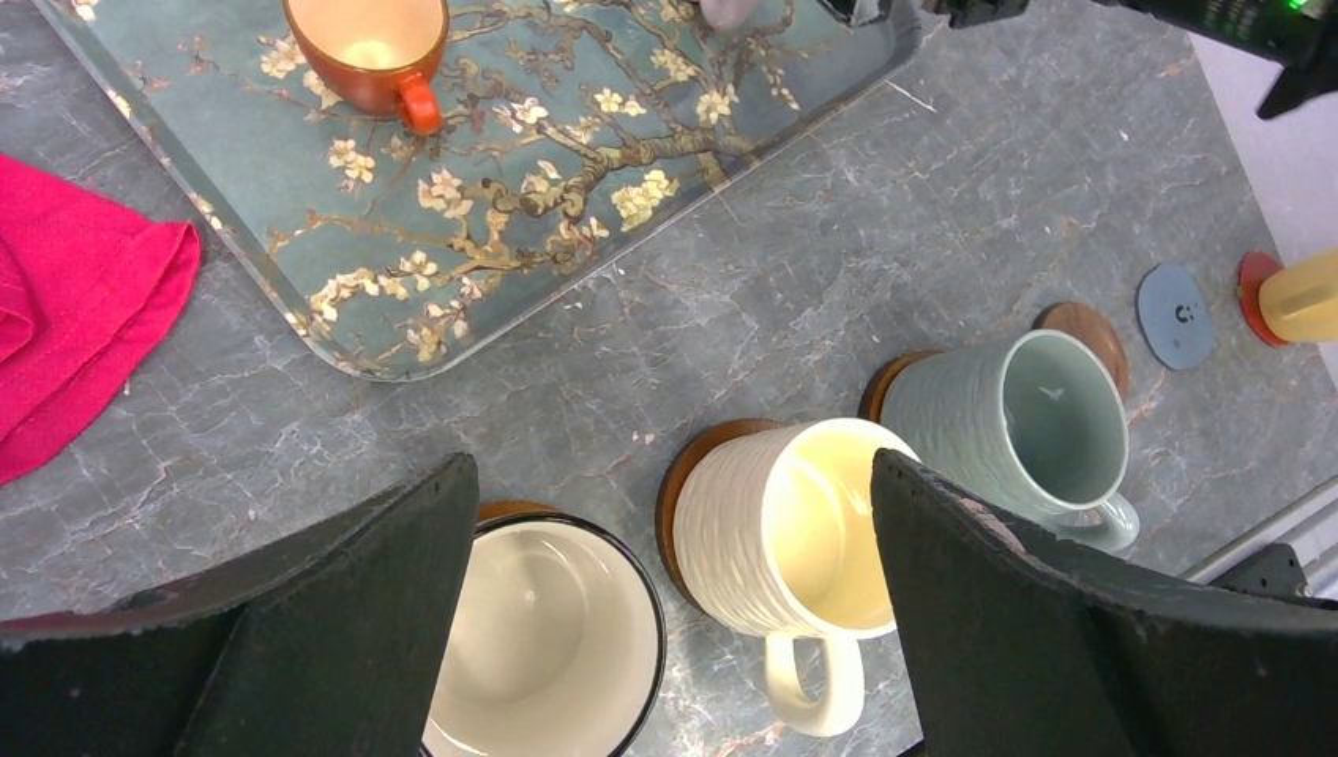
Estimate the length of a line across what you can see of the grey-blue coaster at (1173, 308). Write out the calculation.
Real span ≈ 8.1 cm
Edge pixels: (1151, 272), (1197, 363)
Span in the image = √((1197 - 1151)² + (363 - 272)²) = 102 px
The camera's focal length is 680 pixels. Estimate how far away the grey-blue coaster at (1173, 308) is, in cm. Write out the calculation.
Depth = focal length · real span / span in the image = 680 · 8.1 / 102 = 54.0 cm
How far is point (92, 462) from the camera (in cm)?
27.0
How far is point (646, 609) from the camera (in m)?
0.238
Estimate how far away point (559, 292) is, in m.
0.351
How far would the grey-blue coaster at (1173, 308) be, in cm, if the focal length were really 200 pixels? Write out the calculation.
Depth = focal length · real span / span in the image = 200 · 8.1 / 102 = 15.9 cm
